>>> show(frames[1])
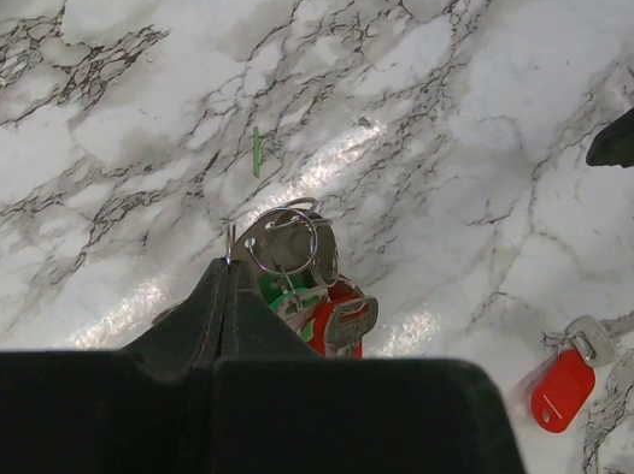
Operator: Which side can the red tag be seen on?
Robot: right
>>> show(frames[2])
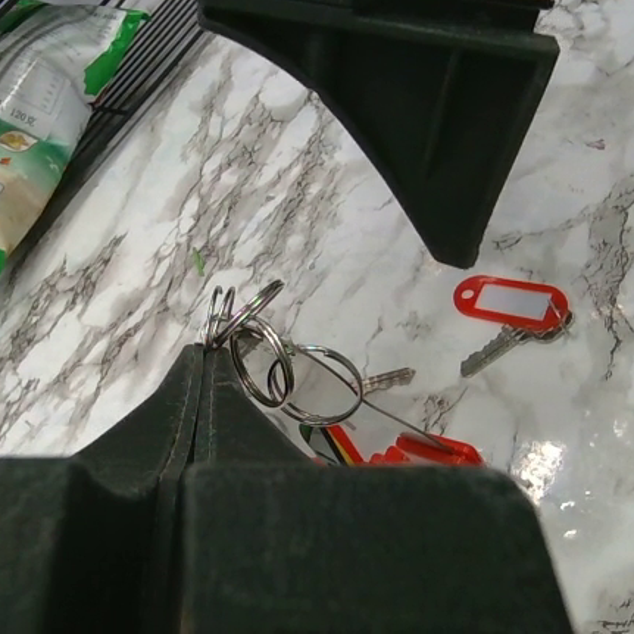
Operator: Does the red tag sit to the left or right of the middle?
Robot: right
